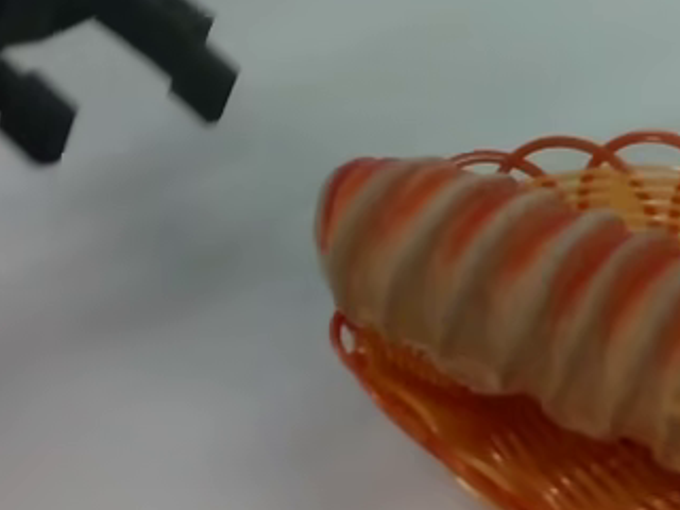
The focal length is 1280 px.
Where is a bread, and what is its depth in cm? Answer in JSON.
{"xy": [642, 341], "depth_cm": 31.8}
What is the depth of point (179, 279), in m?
0.483
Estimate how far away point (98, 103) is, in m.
0.644
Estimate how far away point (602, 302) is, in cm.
32.6
